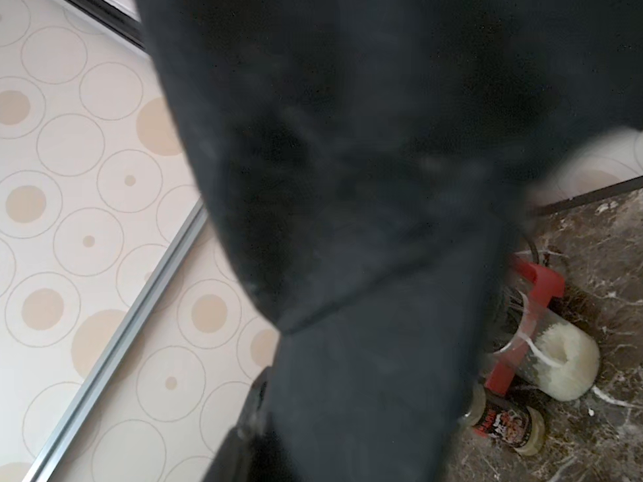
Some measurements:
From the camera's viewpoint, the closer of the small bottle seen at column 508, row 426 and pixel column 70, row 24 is the small bottle seen at column 508, row 426.
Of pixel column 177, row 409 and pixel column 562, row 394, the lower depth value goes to pixel column 562, row 394.
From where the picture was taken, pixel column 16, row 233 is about 68.0 centimetres away.
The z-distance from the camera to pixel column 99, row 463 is 67.3 centimetres.
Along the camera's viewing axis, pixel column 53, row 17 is 73.0 centimetres out.
